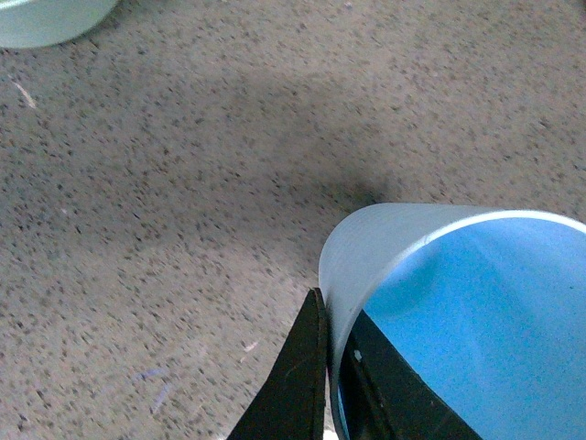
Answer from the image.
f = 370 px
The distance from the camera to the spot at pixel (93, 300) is 16.2 cm.
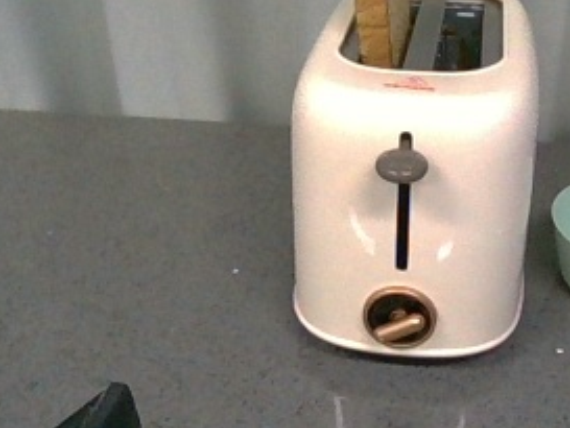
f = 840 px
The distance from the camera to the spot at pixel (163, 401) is 45.6 cm.
